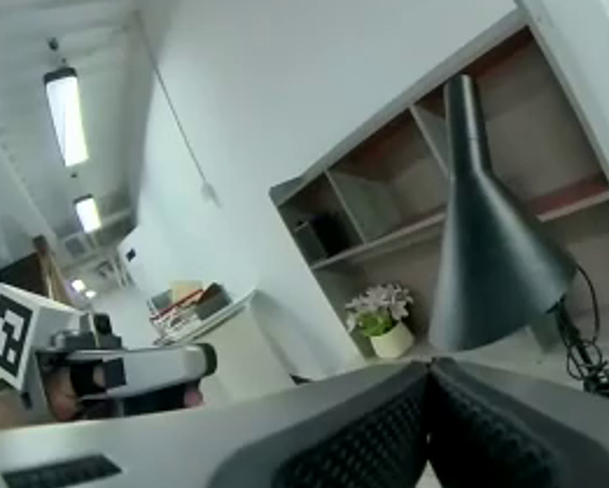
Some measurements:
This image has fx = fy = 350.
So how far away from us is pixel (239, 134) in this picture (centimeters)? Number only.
150.6
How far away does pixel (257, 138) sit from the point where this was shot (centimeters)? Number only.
138.6
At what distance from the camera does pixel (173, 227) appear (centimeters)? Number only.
312.2
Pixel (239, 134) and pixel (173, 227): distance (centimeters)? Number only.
184.2
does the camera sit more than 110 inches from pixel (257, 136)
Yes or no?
No
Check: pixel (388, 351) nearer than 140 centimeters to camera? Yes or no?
Yes
